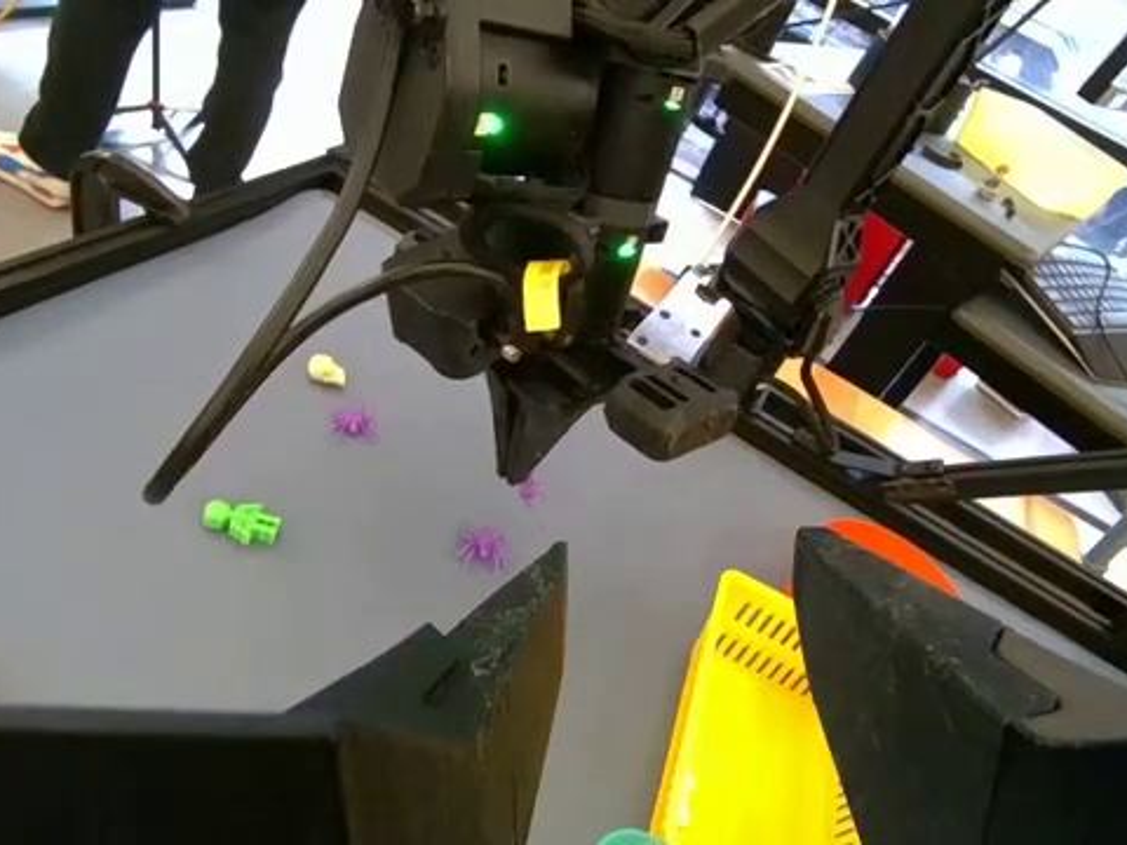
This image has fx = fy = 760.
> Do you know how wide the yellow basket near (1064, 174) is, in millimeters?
92 millimetres, roughly.
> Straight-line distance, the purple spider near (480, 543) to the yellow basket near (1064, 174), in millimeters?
~873 millimetres
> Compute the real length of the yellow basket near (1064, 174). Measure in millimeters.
It measures roughly 198 millimetres.
